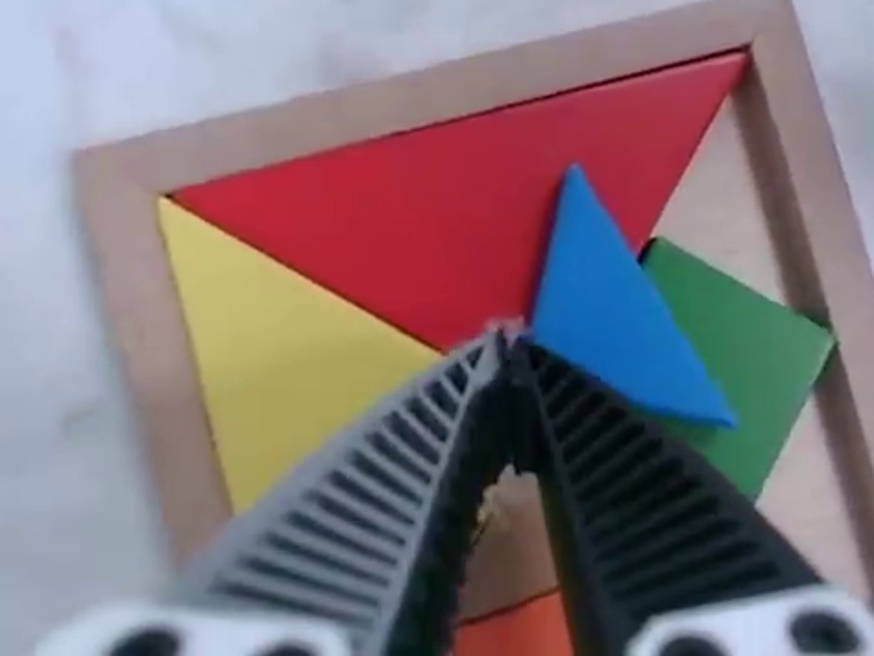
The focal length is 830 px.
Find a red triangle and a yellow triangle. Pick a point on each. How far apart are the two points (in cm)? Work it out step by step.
Red triangle: pixel (422, 222), depth ≈ 12.7 cm
Yellow triangle: pixel (291, 359), depth ≈ 12.2 cm
Gap in the image plane ≈ 2.7 cm
Depth gap = 12.7 - 12.2 = 0.5 cm
Distance = √(gap in the image plane² + depth gap²) = √(2.7² + 0.5²) = 2.7 cm
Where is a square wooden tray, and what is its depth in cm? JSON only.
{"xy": [760, 204], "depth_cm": 14.1}
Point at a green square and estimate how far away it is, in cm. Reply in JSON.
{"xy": [764, 352], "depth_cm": 13.2}
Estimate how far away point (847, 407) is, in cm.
13.7
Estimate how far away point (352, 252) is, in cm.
12.5
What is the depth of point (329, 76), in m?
0.136
